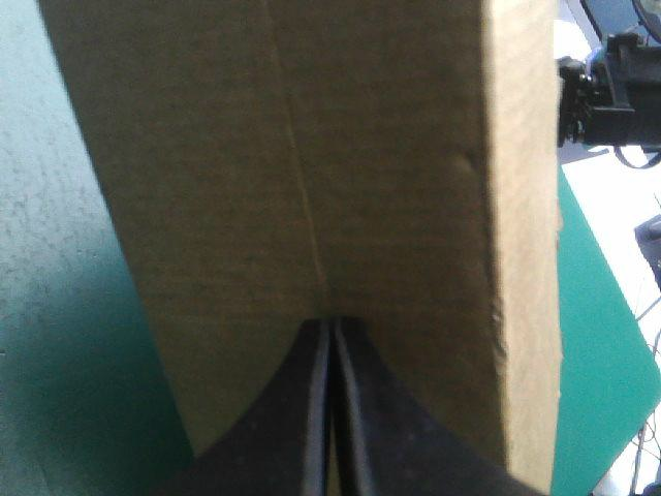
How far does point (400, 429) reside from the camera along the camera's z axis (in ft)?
0.240

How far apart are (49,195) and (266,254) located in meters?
0.281

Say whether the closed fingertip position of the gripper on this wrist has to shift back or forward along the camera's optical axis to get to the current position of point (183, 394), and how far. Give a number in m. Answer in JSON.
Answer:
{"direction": "forward", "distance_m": 0.042}

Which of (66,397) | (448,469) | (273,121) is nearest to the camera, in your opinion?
(448,469)

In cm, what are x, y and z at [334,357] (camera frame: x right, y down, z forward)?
(0.1, 2.6, 10.0)

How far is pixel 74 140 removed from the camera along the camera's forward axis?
1.221 feet

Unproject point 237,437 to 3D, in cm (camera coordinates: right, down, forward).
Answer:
(-1.2, 3.0, 7.2)

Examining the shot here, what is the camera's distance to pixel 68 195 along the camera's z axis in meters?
0.355

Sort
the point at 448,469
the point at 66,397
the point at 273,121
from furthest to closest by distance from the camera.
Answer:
the point at 66,397, the point at 273,121, the point at 448,469

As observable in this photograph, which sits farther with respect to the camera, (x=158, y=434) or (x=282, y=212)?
(x=158, y=434)

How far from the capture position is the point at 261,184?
0.119 metres

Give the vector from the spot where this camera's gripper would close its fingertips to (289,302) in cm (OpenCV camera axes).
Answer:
(-1.1, -1.1, 0.9)

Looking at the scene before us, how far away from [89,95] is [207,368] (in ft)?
0.271

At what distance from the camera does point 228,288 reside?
0.446ft

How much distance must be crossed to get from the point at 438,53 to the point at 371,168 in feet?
0.086

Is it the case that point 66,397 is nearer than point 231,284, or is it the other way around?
point 231,284

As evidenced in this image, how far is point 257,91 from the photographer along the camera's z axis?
11.0cm

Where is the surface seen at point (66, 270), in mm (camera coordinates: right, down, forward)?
(-170, 31, 337)

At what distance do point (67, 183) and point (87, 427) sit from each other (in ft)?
0.530

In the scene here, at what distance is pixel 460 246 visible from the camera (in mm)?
106

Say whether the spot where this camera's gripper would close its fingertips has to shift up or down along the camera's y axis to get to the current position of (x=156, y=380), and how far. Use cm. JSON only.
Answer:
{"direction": "down", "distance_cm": 7.5}

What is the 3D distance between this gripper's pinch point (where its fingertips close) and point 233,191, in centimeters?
4.6

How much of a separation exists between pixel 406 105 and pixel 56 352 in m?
0.302

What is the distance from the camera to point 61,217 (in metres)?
0.347

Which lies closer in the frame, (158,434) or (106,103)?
(106,103)

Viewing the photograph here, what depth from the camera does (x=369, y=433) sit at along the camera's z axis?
0.237ft
